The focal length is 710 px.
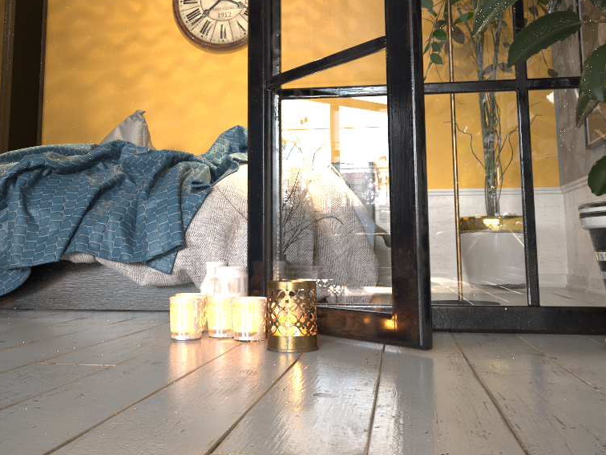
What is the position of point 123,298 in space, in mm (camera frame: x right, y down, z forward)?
(-628, 249, 2502)

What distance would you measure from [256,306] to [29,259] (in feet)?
3.63

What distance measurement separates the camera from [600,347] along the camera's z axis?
157 cm

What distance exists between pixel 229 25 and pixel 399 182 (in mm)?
3511

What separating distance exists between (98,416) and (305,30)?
3.88 feet

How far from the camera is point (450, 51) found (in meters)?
1.89

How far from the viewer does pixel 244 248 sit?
7.49ft

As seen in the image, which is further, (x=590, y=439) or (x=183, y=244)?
(x=183, y=244)

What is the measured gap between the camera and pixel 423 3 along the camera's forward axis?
190 cm

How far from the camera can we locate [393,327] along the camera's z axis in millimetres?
1496

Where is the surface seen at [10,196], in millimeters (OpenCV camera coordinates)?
(-1051, -110, 2505)

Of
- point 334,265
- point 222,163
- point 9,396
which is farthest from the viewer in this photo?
point 222,163

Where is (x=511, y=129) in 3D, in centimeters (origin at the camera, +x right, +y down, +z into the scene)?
(54, -26, 186)

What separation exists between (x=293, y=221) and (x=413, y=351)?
48 centimetres

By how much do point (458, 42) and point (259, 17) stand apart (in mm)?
550

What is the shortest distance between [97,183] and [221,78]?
235cm

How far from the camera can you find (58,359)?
137 centimetres

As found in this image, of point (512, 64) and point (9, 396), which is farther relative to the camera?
point (512, 64)

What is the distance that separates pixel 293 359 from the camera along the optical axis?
1.38m

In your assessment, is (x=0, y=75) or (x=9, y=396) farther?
(x=0, y=75)

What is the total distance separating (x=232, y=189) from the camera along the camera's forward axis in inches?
95.5

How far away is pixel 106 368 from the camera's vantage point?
127cm

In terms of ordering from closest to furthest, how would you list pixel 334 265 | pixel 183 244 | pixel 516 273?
1. pixel 334 265
2. pixel 516 273
3. pixel 183 244
